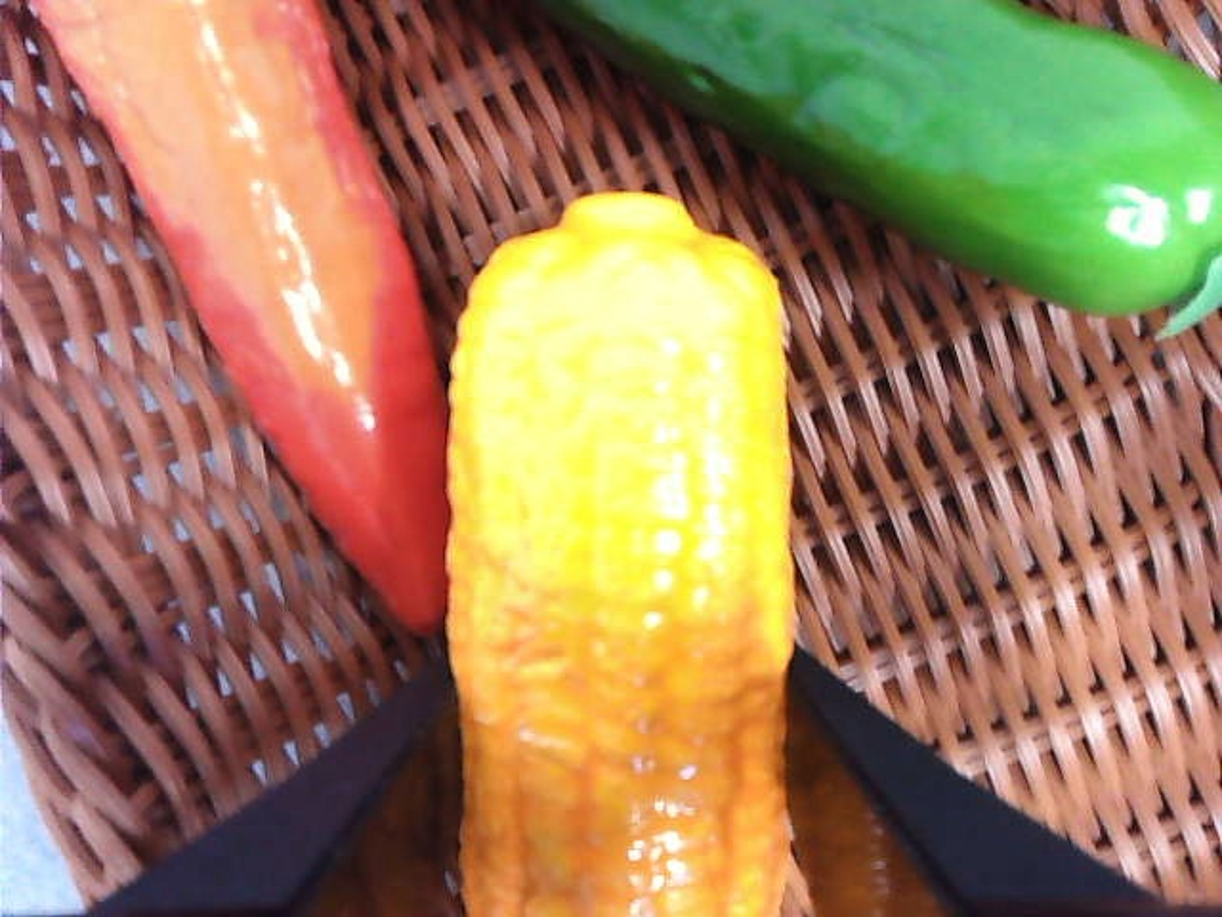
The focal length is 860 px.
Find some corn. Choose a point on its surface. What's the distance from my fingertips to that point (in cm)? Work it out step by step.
Where the fingertips would meet: pixel (632, 668), depth ≈ 12.3 cm
Corn: pixel (621, 575), depth ≈ 9.2 cm
Forward = object depth − fingertip depth = 9.2 − 12.3 = -3.1 cm
Right of the fingertips ≈ -0.1 cm
Down from the fingertips ≈ -1.7 cm
Total distance = √(forward² + right² + down²) = √((-3.1)² + (-0.1)² + (-1.7)²) = 3.5 cm
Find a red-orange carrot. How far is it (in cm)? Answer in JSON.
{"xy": [289, 287], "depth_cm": 12.1}
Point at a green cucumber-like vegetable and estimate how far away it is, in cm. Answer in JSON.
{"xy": [917, 134], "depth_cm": 11.0}
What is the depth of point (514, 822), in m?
0.096
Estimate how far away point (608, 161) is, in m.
0.143
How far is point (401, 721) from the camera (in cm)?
9.8
